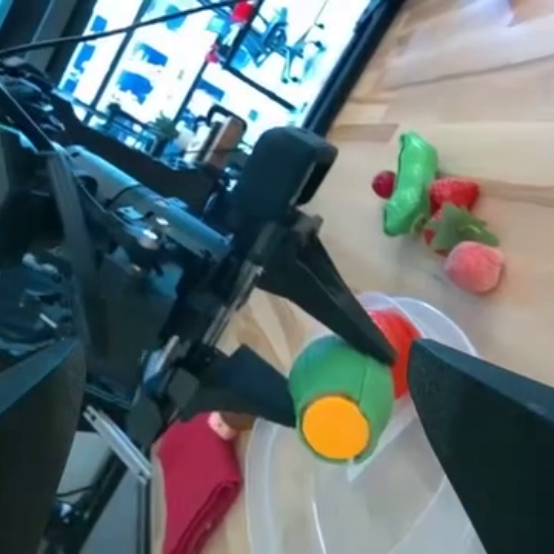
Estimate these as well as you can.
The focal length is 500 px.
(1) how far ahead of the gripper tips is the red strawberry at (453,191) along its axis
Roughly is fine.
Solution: Approximately 25 cm.
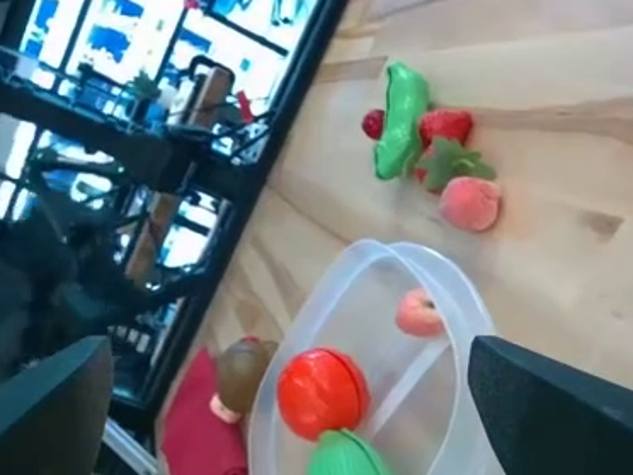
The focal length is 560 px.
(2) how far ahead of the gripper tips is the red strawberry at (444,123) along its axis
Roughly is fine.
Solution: Approximately 26 cm.
